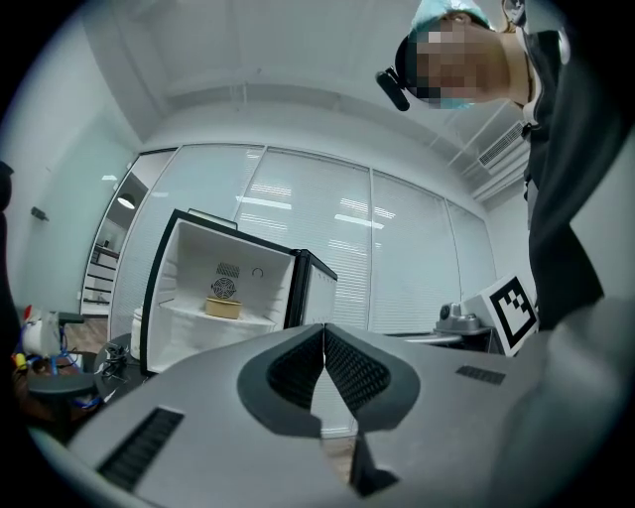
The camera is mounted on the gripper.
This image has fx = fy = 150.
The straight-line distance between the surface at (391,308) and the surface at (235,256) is 106.7 centimeters.
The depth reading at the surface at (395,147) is 158.5 centimeters.
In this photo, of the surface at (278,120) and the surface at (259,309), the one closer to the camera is the surface at (259,309).
